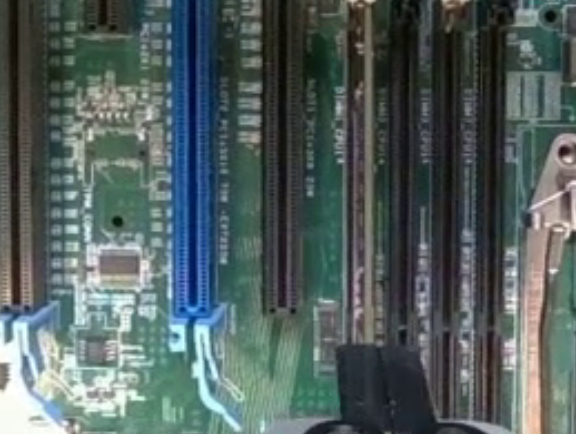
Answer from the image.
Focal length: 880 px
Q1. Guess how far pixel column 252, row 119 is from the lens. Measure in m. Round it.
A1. 0.21

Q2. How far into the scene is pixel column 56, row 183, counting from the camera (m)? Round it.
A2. 0.21

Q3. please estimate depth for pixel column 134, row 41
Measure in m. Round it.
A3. 0.21

